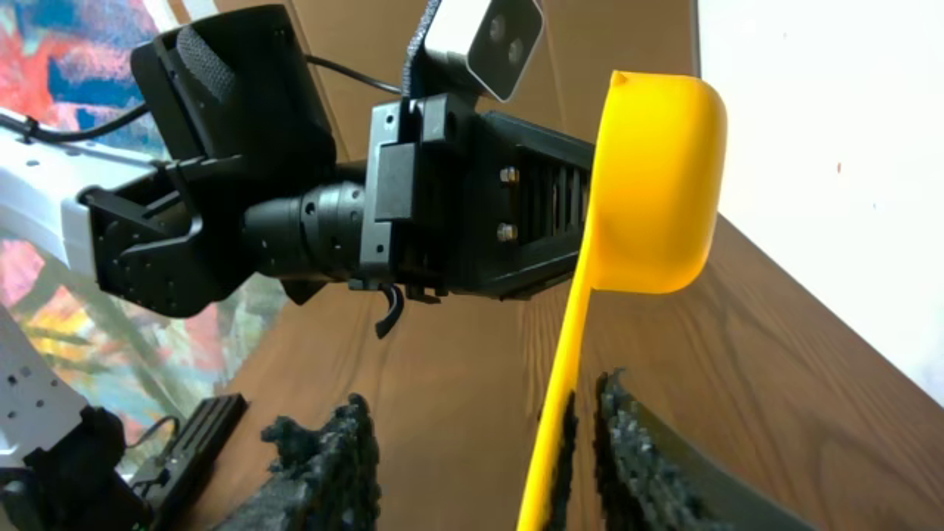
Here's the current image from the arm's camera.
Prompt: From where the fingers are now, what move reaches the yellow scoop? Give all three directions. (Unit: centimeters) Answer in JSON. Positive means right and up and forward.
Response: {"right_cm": 4.8, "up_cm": 5.3, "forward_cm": 4.8}

